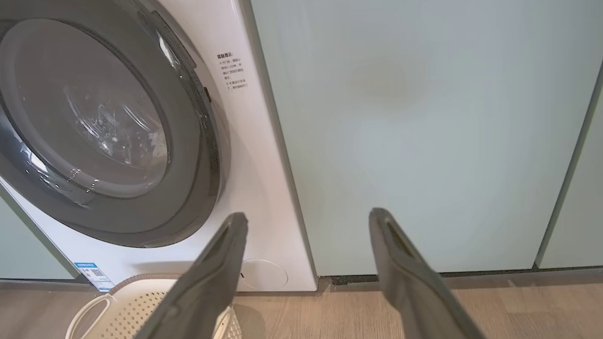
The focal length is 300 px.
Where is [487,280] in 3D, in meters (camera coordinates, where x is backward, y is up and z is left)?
(-0.619, -0.240, -0.403)

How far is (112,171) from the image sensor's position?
569 millimetres

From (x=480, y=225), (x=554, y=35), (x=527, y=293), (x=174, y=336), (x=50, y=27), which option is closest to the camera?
(x=174, y=336)

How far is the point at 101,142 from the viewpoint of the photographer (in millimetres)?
541

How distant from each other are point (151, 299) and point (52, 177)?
0.320 m

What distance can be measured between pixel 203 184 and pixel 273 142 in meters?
0.129

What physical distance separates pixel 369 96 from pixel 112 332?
680mm

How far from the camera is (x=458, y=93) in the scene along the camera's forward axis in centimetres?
38.7

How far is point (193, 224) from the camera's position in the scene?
20.38 inches

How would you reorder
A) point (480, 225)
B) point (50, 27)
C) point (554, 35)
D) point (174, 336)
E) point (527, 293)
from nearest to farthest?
1. point (174, 336)
2. point (554, 35)
3. point (50, 27)
4. point (480, 225)
5. point (527, 293)

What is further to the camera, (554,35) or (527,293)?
(527,293)

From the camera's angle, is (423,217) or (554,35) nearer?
(554,35)

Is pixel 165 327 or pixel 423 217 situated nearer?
pixel 165 327

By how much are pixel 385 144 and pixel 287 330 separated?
0.446 m

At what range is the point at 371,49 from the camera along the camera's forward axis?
0.371 metres

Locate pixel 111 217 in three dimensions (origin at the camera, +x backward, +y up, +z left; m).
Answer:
(-0.567, -0.091, 0.361)

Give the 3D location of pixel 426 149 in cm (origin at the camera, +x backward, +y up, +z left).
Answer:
(-43.5, 2.9, -18.4)

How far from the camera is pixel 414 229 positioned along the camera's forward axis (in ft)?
1.721

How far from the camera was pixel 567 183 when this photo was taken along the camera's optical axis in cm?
43.8

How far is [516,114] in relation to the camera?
15.46 inches

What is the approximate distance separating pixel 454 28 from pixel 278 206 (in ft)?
1.210

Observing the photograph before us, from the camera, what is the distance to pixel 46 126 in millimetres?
538

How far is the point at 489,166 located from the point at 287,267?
41.8cm
